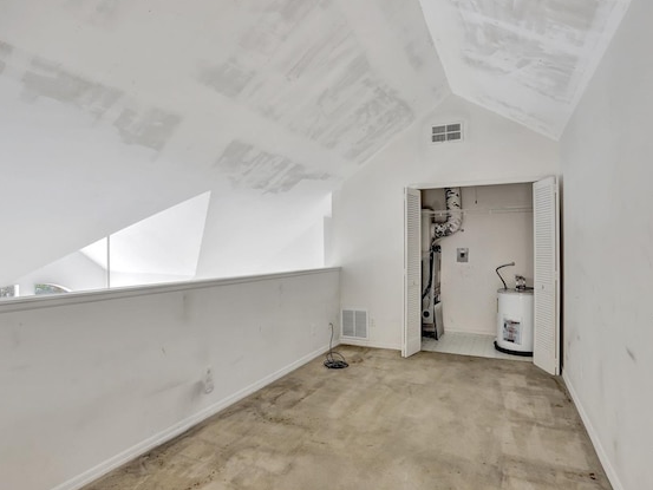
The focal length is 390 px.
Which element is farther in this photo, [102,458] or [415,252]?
[415,252]

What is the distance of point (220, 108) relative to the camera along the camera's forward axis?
288 cm

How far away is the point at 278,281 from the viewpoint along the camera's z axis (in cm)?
394

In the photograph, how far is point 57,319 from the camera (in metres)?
2.05

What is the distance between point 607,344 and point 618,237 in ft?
2.16

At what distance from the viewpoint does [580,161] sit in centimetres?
308

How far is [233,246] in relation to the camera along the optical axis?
17.5ft

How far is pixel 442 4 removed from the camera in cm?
278

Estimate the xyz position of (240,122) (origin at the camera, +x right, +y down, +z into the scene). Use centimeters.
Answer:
(-69, -99, 313)

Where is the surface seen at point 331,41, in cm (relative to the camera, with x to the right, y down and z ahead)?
(4, -150, 287)

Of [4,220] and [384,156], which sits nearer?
[4,220]

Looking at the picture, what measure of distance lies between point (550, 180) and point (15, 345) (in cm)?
454

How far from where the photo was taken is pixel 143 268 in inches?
238

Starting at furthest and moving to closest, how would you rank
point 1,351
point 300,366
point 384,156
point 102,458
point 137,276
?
1. point 137,276
2. point 384,156
3. point 300,366
4. point 102,458
5. point 1,351

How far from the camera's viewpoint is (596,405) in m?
2.51

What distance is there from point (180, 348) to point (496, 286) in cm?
439

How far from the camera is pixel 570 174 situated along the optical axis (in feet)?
11.6

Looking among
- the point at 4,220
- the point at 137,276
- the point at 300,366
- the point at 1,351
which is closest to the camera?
the point at 1,351

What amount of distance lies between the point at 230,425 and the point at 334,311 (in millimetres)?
2477

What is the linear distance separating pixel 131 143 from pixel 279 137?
131 cm

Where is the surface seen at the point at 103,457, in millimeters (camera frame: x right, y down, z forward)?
(-1290, 1229, 2262)

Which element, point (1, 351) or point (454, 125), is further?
point (454, 125)

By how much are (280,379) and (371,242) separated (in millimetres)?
2159
